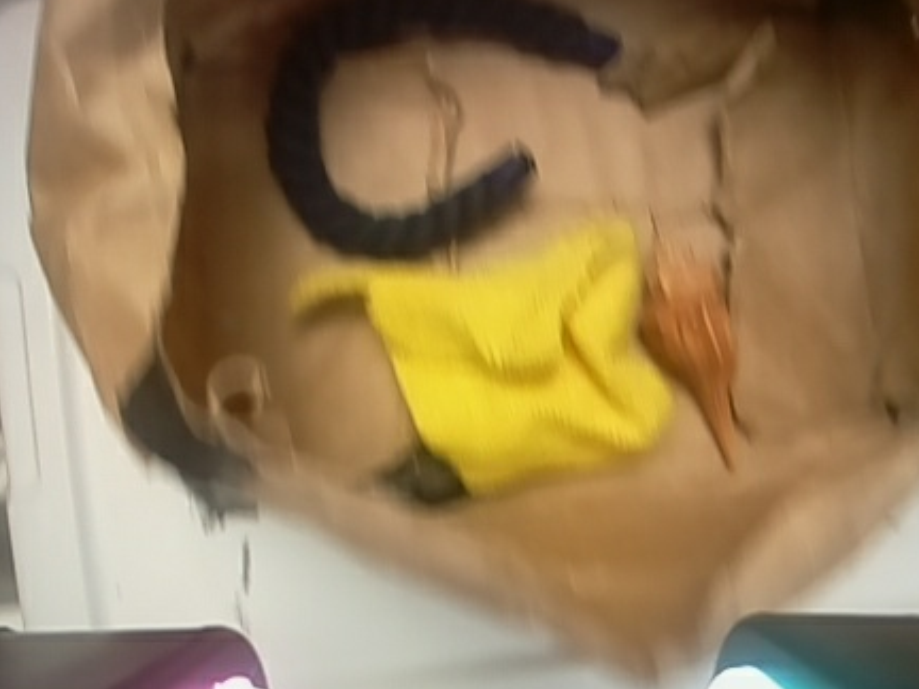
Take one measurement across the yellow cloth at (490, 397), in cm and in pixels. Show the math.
Physical span ~ 7.0 cm
Opposite edges: (466, 273), (508, 484)
Apparent span = sqrt((508 - 466)**2 + (484 - 273)**2) = 215 px
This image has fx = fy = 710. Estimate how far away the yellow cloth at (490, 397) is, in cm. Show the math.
Distance = focal length * physical span / apparent span = 710 * 7.0 / 215 = 23.1 cm
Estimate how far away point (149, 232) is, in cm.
14.2
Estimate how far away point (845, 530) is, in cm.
14.2
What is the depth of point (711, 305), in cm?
23.3
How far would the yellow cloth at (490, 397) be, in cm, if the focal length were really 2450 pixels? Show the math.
Distance = focal length * physical span / apparent span = 2450 * 7.0 / 215 = 79.8 cm
